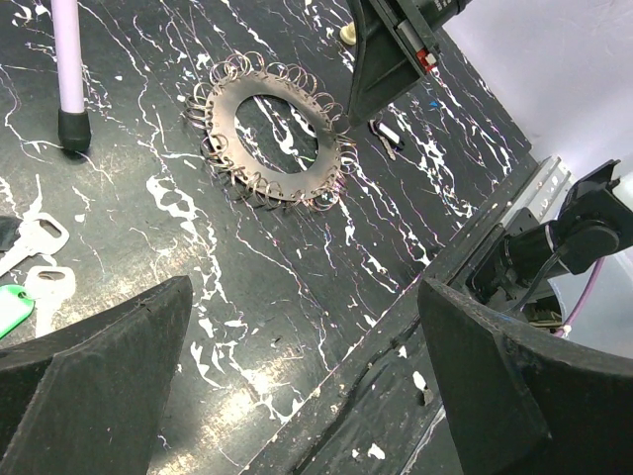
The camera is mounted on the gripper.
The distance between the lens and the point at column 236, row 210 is 32 cm.
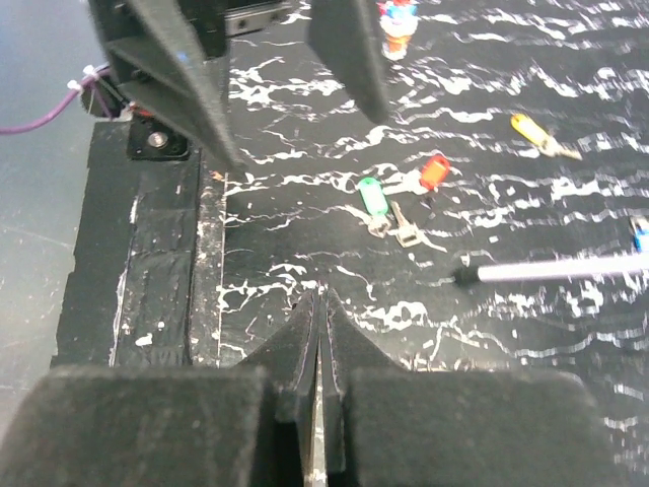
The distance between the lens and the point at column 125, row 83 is 18 cm.
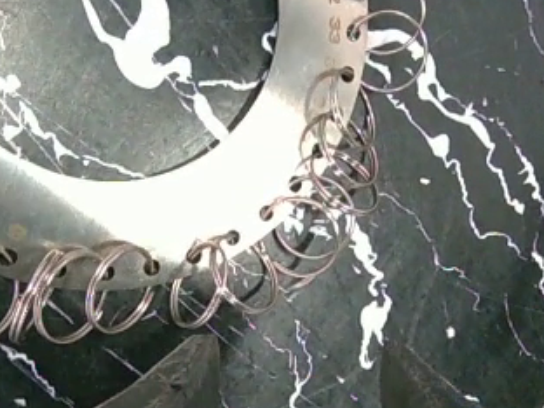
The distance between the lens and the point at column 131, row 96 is 17 cm.
